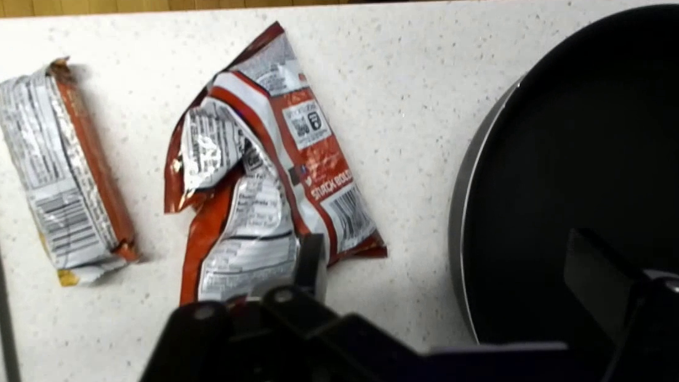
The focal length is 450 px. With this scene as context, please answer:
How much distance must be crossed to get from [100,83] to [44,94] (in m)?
0.033

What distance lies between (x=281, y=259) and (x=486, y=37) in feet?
0.674

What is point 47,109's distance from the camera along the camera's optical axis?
0.801 feet

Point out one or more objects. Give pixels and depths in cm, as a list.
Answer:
- pan [603, 135]: 31.3 cm

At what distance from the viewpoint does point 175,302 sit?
0.916 feet

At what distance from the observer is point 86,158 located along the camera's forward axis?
0.816ft

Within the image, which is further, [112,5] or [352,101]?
[112,5]

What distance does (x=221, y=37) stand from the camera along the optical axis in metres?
0.280

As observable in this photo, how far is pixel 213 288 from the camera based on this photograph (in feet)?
0.715

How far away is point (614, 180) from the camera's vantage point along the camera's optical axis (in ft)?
1.034

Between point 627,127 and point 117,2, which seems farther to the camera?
point 117,2

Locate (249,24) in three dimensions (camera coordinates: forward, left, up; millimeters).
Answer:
(282, 55, 103)

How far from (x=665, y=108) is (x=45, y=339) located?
0.437 meters

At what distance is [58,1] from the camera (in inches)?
42.63

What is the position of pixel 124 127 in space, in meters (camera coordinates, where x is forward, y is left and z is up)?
(0.274, 0.127, 0.037)

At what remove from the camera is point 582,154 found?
311mm

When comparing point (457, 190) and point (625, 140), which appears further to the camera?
point (625, 140)

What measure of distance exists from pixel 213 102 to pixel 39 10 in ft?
3.680
